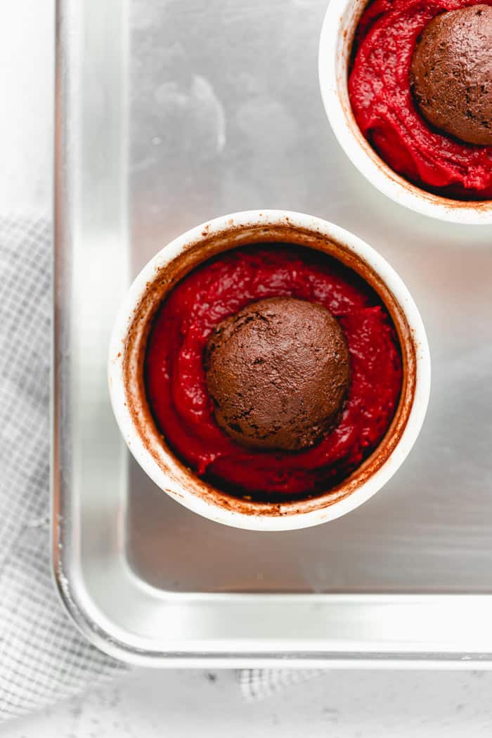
the white ramekin at pixel (135, 356) span across: 9.1 cm
the chocolate ball at pixel (278, 374) measured width: 4.3 cm
lens-to-chocolate ball at pixel (278, 374) distance: 33.9 cm
